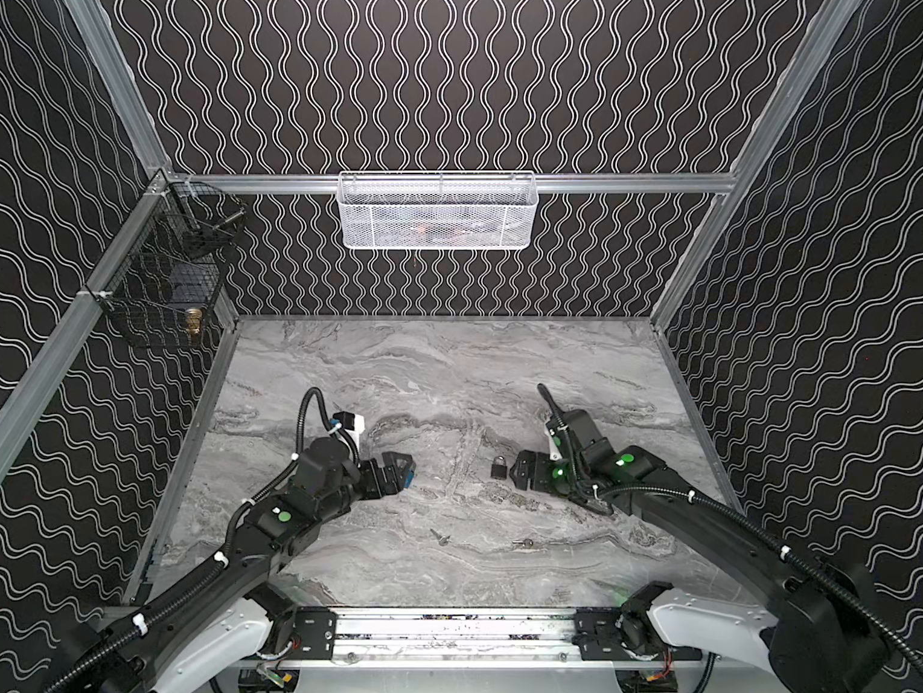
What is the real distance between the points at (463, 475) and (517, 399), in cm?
24.0
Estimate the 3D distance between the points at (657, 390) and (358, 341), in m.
0.746
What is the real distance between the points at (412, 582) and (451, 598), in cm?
7.4
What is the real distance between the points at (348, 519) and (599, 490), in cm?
49.7
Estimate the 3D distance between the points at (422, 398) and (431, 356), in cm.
12.8
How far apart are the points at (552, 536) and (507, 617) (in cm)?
17.1
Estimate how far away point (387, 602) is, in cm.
79.4
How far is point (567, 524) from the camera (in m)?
0.879
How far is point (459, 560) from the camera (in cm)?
83.9
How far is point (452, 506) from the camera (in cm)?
90.2
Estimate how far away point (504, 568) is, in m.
0.830
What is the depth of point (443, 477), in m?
0.940
